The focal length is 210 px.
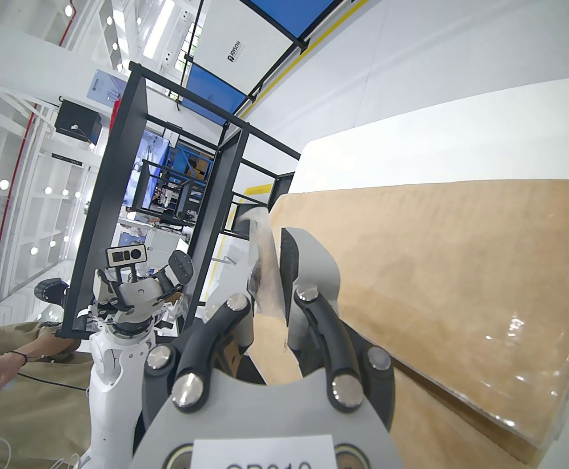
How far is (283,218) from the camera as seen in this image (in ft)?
1.001

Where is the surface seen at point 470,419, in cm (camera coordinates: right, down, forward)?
(9.3, 9.0, 9.4)

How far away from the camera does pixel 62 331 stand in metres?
0.533

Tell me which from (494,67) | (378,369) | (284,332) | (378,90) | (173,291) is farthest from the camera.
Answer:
(378,90)

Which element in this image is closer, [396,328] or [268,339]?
[396,328]

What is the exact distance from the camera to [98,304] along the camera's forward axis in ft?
0.898

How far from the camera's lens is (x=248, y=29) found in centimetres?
231.3

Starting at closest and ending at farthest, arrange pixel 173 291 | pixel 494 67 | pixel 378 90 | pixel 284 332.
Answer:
1. pixel 284 332
2. pixel 173 291
3. pixel 494 67
4. pixel 378 90

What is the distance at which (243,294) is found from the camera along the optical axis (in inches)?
3.54

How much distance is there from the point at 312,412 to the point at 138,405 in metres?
0.478

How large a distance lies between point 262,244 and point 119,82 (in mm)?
4142

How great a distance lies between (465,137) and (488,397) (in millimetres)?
325

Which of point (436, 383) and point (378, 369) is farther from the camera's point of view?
point (436, 383)

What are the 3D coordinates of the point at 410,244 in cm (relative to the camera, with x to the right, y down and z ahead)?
(9.1, 0.8, 14.8)

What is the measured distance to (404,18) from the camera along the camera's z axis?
1.251 m

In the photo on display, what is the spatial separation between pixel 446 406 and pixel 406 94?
4.811 ft

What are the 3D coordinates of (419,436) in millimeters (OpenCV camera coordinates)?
(76, 109, 107)

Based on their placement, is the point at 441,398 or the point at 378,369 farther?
the point at 441,398

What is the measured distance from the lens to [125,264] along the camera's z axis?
357mm

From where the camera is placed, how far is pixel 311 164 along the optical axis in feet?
1.914

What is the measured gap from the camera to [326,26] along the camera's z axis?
208.3cm

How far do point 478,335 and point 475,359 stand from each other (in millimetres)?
12

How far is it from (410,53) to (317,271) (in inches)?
66.68
